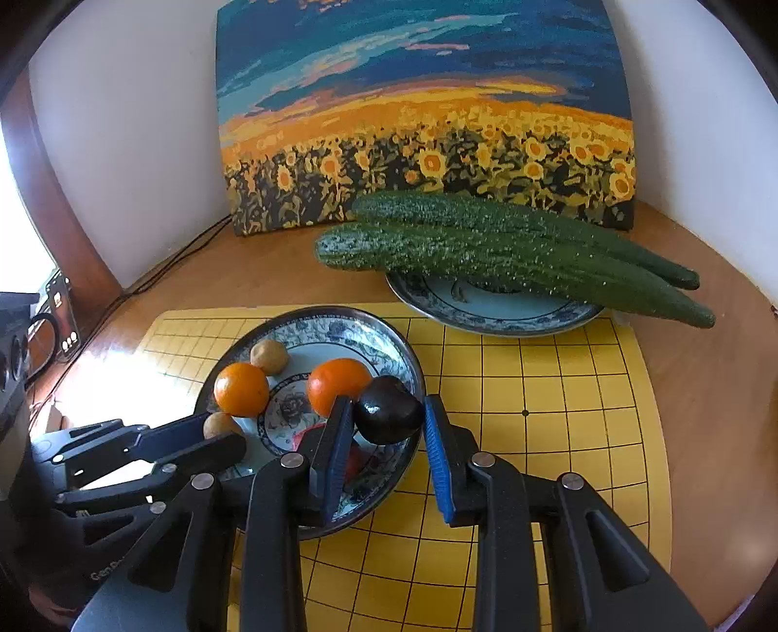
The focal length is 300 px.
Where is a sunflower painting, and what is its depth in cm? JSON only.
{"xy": [423, 122], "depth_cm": 24.5}
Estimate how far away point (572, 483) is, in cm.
6.4
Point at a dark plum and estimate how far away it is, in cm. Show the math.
Location: (389, 411)
Edges: (363, 389), (408, 437)
Size in the image = sqrt((408 - 363)**2 + (437 - 389)**2) = 66 px
True size ~ 2.7 cm
Depth = focal length * true size / size in the image = 300 * 2.7 / 66 = 12.3 cm
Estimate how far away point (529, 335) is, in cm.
14.6
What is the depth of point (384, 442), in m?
0.12
